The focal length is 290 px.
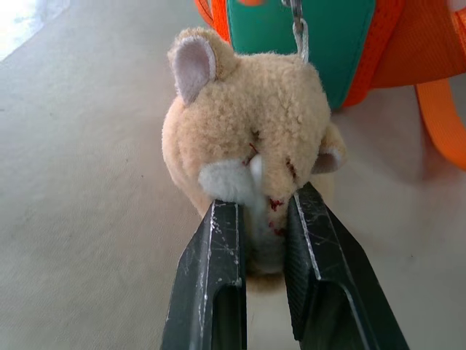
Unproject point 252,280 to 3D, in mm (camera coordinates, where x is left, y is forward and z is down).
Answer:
(-6, 90, 33)

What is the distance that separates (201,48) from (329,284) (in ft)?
0.203

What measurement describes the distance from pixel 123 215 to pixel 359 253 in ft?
0.291

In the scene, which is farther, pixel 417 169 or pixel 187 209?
pixel 417 169

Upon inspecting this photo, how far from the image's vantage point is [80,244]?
4.26 inches

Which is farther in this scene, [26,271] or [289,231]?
[26,271]

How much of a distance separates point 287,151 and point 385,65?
7.8 cm

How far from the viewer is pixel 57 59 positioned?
153 millimetres

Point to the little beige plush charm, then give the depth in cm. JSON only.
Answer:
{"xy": [251, 139], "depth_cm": 7.5}

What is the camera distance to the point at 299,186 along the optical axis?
0.077 m

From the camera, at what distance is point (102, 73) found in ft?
0.495

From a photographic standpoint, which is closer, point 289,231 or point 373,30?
point 289,231

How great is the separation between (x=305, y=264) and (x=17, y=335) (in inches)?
3.82

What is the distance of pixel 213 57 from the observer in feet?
0.238

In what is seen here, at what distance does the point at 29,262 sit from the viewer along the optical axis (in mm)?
103

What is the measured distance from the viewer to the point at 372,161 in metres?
0.140

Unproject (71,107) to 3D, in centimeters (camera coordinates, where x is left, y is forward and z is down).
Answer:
(7.9, 13.9, -3.3)

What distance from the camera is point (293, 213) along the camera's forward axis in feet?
0.232
